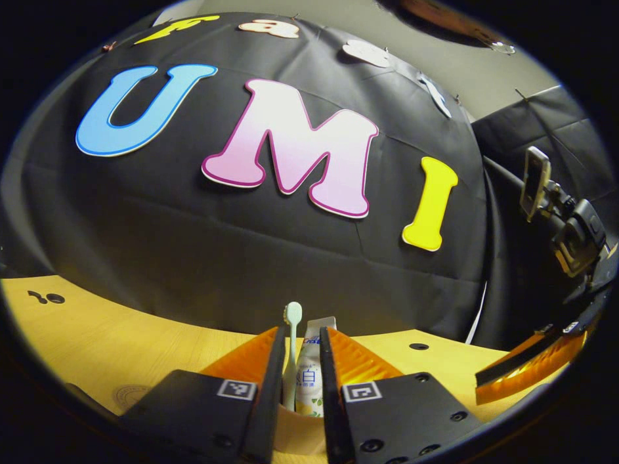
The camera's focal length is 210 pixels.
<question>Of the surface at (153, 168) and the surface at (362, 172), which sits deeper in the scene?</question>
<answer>the surface at (362, 172)</answer>
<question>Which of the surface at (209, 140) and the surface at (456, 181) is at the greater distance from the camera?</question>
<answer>the surface at (456, 181)</answer>
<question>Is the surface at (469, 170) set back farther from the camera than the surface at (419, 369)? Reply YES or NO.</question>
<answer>YES</answer>
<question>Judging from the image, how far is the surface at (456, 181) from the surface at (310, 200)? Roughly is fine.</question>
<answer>about 0.58 meters</answer>
